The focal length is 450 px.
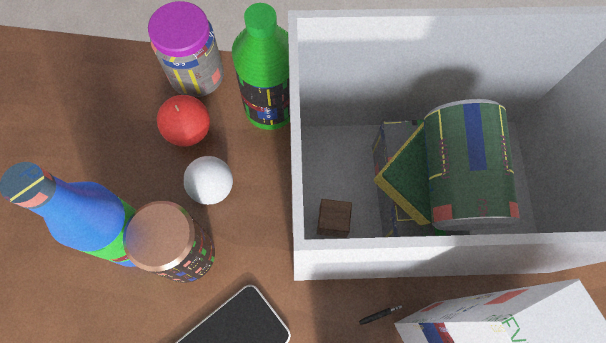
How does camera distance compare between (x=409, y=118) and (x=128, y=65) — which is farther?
(x=128, y=65)

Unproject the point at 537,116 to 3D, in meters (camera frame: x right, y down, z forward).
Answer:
(0.277, -0.065, 0.534)

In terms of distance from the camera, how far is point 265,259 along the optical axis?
0.53 meters

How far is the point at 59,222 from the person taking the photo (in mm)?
361

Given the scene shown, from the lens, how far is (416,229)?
46.5 centimetres

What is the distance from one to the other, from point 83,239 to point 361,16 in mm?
300

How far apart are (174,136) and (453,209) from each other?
32.2 cm

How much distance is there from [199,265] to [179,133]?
158mm

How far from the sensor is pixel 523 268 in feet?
1.55

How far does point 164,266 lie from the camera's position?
0.41 metres

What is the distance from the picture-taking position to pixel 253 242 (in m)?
0.53

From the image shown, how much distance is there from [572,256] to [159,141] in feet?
1.53

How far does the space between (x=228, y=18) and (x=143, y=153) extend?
925mm

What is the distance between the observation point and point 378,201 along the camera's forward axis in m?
0.55

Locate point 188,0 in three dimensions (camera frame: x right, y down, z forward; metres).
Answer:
(-0.355, -0.530, 1.398)

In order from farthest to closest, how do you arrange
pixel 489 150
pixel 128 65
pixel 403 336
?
1. pixel 128 65
2. pixel 403 336
3. pixel 489 150

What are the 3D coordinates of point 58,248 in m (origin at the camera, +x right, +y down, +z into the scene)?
(-0.285, 0.090, 0.528)

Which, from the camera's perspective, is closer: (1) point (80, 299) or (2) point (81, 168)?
(1) point (80, 299)

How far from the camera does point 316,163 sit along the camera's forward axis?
0.56 meters

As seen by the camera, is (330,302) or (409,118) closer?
(330,302)

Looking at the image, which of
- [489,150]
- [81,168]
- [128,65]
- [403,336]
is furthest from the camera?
[128,65]

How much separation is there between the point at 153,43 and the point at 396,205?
32.0 centimetres

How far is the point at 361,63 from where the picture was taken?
444 mm
